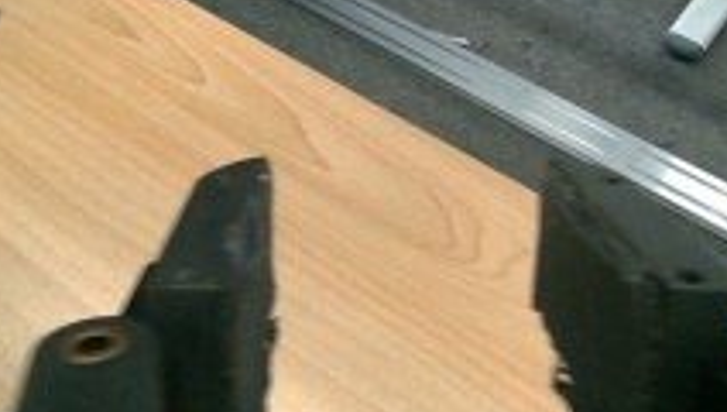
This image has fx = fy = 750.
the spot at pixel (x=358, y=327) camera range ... 31.4 cm
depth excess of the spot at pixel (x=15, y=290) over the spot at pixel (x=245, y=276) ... 24.2 cm
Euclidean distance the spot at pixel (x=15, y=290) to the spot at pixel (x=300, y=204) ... 12.9 cm
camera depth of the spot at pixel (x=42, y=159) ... 35.6 cm
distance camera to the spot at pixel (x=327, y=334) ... 31.2 cm
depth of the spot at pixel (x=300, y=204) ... 34.7 cm
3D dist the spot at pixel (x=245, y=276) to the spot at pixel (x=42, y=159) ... 31.6 cm
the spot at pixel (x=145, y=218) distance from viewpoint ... 34.0 cm
